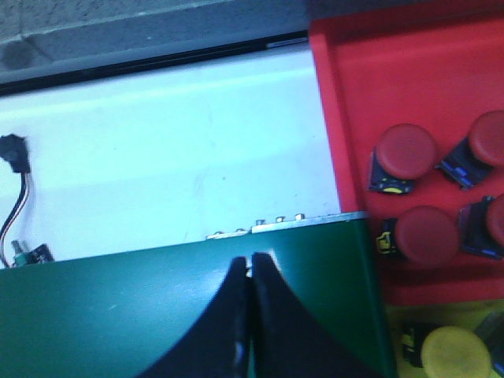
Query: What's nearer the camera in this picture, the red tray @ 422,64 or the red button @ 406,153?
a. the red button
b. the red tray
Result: a
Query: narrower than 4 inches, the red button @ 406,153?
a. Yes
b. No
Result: a
